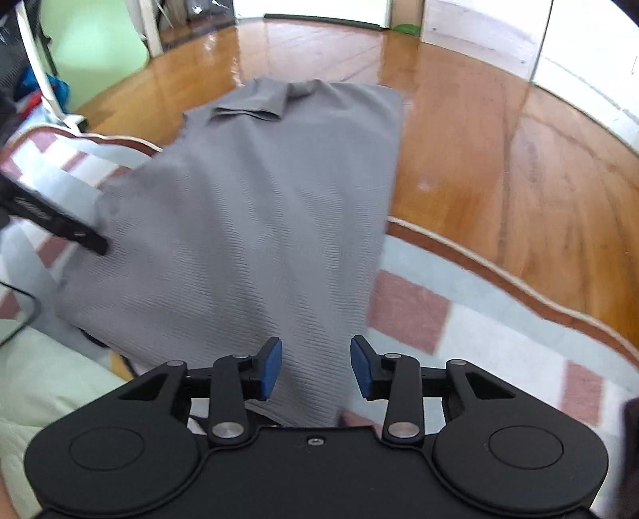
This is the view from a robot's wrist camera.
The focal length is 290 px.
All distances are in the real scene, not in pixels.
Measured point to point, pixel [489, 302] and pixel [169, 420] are 24.9 cm apart.
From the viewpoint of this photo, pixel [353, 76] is 50.8 cm away.
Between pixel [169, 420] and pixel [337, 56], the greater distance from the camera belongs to pixel [337, 56].
